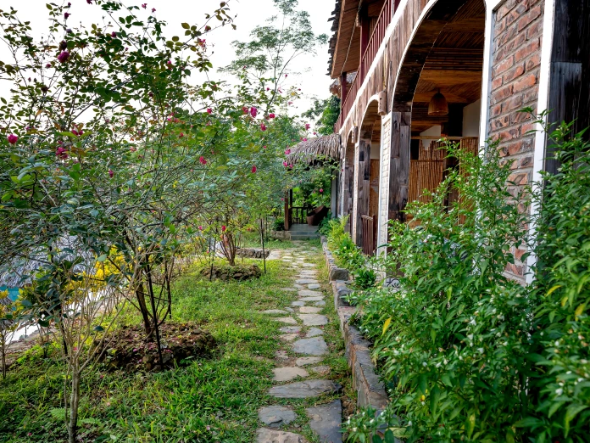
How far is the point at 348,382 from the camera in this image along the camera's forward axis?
10.4 feet

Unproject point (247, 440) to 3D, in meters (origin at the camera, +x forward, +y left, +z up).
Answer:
(2.38, 0.28, -1.29)

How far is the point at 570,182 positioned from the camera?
1334 mm

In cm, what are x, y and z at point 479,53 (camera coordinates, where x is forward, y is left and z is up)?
(492, -223, 203)

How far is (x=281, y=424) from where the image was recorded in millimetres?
2577

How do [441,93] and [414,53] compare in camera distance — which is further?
[441,93]

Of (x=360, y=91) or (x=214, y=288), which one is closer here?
(x=214, y=288)

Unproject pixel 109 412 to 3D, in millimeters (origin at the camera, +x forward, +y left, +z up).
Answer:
(2642, 1218, -1252)

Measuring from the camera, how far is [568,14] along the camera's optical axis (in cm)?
168

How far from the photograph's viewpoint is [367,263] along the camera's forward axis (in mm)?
2743

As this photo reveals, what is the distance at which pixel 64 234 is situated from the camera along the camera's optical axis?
207 centimetres

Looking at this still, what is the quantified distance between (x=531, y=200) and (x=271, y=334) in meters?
3.20

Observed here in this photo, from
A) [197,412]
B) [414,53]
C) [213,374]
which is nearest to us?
[197,412]

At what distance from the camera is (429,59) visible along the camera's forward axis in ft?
16.8

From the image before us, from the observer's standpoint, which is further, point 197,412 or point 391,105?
point 391,105

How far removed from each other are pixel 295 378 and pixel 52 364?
2084 millimetres

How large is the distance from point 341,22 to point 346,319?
7.09m

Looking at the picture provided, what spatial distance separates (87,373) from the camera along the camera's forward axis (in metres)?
3.15

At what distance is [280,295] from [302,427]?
337 centimetres

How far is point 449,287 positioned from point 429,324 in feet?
0.61

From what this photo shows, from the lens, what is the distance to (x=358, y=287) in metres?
4.58

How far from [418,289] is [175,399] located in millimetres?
1919

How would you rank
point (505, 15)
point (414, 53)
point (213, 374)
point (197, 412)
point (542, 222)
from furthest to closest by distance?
point (414, 53) > point (213, 374) > point (197, 412) > point (505, 15) > point (542, 222)
